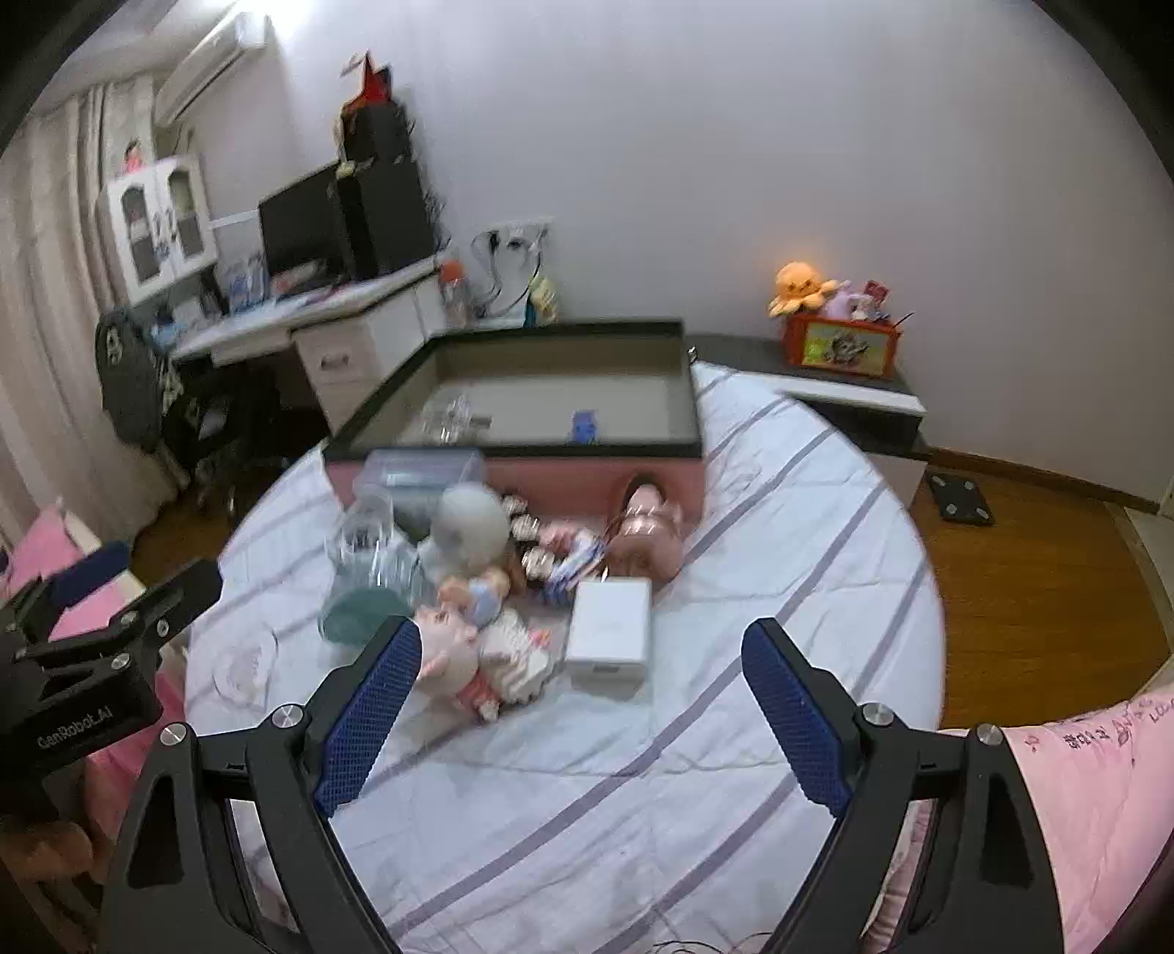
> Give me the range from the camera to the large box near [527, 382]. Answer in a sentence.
From the viewpoint of this photo, the large box near [527, 382] is 18.2 inches away.
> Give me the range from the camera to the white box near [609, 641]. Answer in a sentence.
From the viewpoint of this photo, the white box near [609, 641] is 8.3 inches away.
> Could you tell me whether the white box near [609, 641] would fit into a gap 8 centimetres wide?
yes
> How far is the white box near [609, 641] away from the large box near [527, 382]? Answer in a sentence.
The estimated distance from the large box near [527, 382] to the white box near [609, 641] is 12.8 inches.
